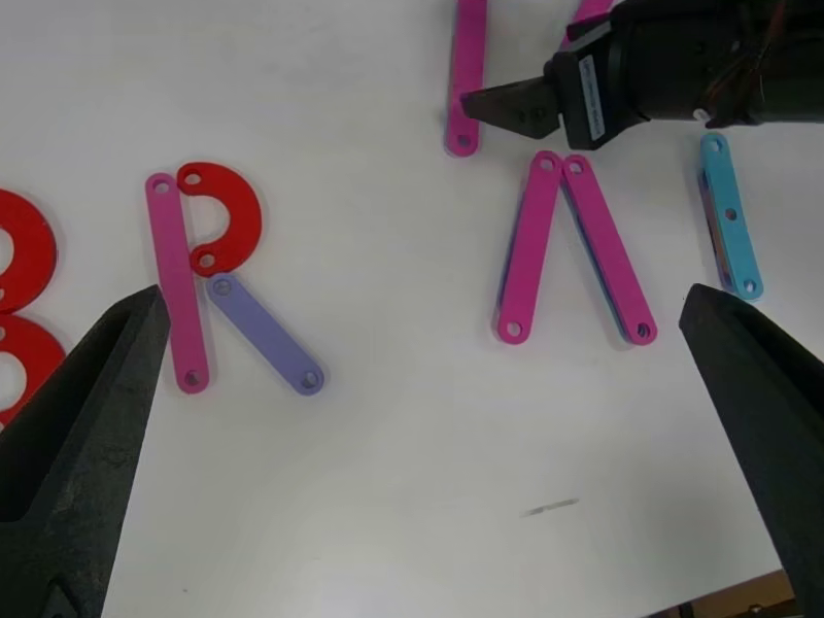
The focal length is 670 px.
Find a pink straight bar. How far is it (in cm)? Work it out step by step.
Pixel: (614, 267)
Endpoints: (569, 156), (645, 345)
Span in the image = √((645 − 569)² + (345 − 156)²) = 204 px
Actual span ≈ 13.2 cm
Depth = focal length × actual span ÷ span in the image = 670 × 13.2 ÷ 204 = 43.4 cm
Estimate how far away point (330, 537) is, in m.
0.362
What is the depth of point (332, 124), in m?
0.418
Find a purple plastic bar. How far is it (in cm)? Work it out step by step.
Pixel: (256, 323)
Endpoints: (212, 277), (318, 390)
Span in the image = √((318 − 212)² + (390 − 277)²) = 155 px
Actual span ≈ 8.9 cm
Depth = focal length × actual span ÷ span in the image = 670 × 8.9 ÷ 155 = 38.5 cm
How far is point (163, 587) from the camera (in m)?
0.341
